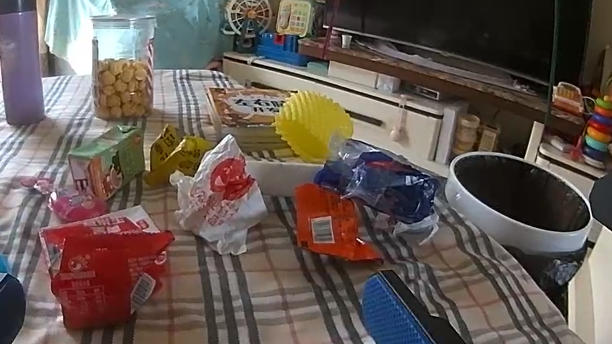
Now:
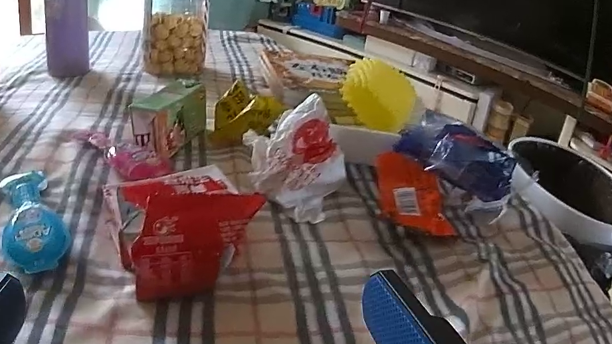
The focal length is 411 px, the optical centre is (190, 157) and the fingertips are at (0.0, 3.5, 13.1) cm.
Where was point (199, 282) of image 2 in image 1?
[115, 312]
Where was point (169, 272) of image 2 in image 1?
[86, 303]
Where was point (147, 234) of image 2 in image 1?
[63, 270]
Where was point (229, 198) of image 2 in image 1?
[140, 236]
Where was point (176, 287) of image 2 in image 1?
[96, 316]
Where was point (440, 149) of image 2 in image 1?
[355, 178]
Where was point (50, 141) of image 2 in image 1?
[1, 188]
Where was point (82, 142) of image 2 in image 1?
[29, 188]
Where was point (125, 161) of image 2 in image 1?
[62, 205]
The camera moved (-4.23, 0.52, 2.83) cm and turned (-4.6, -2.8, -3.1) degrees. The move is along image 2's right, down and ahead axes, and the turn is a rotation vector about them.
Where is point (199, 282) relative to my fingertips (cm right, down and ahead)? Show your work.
Match in image 1: (115, 312)
Lens distortion: too large to triangulate
Estimated depth ~ 20.9 cm
Right of the camera ~ 0.4 cm
Down from the camera ~ 6.6 cm
Offset = (right, down, depth) - fingertips = (0.4, 6.6, 20.9) - (0.0, 3.5, 13.1) = (0.4, 3.1, 7.8) cm
Between the fingers? no
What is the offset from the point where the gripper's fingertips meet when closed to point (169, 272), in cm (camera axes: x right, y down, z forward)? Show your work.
Match in image 1: (86, 303)
Lens distortion: too large to triangulate
Estimated depth ~ 20.2 cm
Right of the camera ~ -1.1 cm
Down from the camera ~ 5.8 cm
Offset = (right, down, depth) - fingertips = (-1.1, 5.8, 20.2) - (0.0, 3.5, 13.1) = (-1.1, 2.3, 7.1) cm
Between the fingers? no
